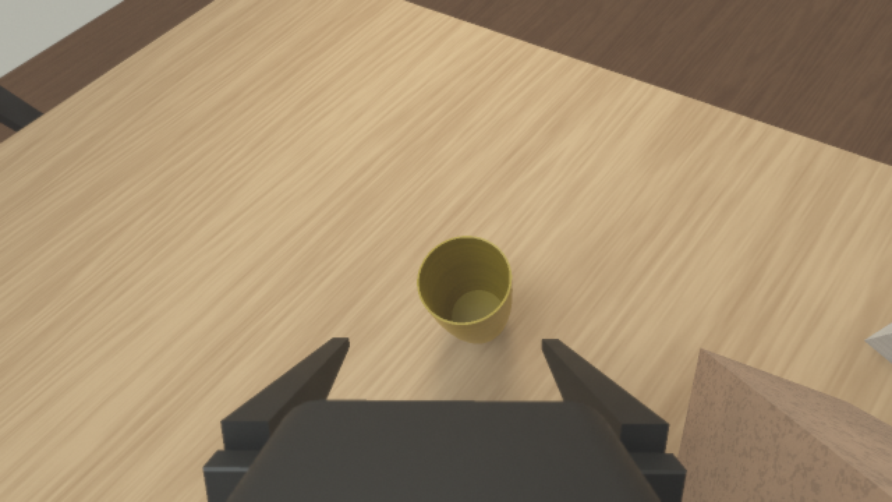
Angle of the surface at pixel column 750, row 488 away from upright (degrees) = 0
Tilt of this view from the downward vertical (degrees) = 29
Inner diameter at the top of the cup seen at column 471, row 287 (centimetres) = 5.0
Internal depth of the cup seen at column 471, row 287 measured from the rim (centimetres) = 7.1
